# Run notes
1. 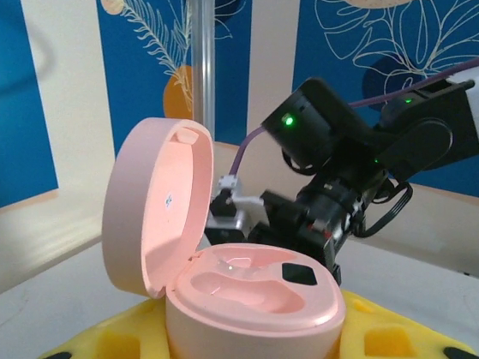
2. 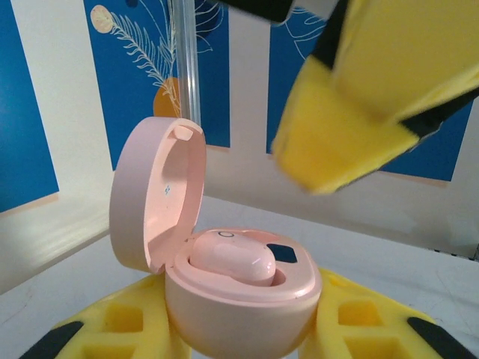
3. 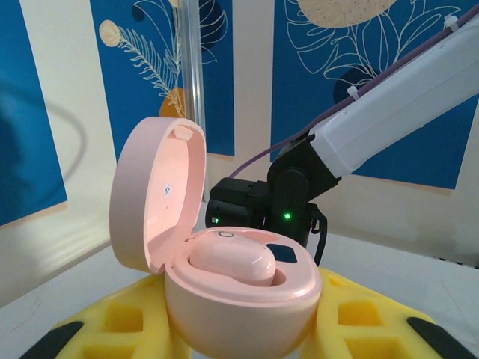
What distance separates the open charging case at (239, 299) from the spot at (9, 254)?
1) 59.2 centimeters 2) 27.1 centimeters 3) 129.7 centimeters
1
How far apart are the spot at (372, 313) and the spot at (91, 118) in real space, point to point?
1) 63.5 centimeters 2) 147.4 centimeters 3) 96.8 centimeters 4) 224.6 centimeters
1
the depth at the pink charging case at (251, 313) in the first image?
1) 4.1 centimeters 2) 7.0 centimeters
2
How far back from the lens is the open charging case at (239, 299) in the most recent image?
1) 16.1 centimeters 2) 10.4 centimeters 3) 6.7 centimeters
3
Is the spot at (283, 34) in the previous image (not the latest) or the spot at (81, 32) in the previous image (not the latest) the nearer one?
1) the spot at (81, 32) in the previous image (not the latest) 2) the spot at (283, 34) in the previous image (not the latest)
1
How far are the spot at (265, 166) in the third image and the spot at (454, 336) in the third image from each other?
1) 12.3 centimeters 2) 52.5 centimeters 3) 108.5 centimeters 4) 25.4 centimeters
2
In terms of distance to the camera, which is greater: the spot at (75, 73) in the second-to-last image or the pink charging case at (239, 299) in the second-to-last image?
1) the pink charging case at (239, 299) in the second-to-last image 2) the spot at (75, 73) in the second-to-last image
2
